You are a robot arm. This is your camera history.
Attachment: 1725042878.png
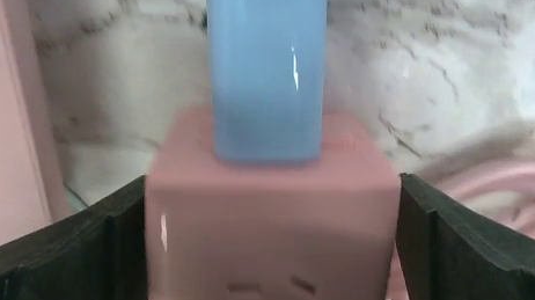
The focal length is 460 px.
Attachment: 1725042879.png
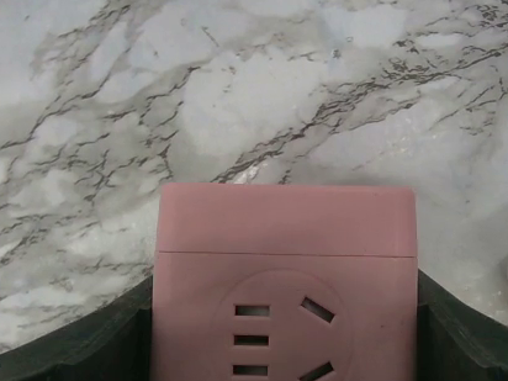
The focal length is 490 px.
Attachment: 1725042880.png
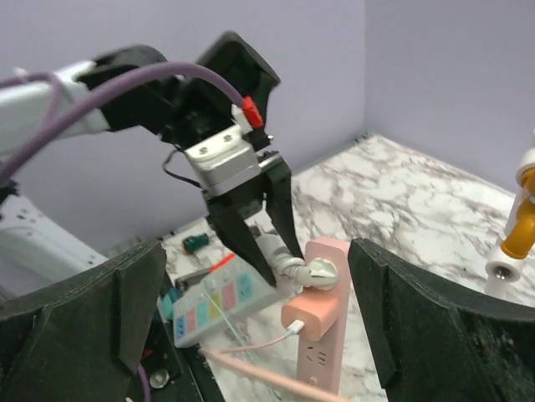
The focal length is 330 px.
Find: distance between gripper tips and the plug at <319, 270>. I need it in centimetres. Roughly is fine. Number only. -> 18
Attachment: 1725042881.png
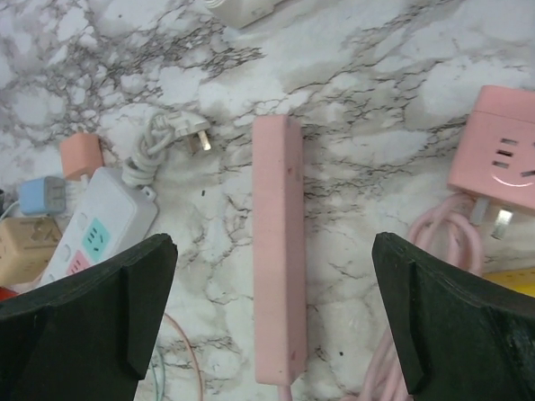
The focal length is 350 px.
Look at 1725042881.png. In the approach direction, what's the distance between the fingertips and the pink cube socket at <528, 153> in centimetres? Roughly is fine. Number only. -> 5
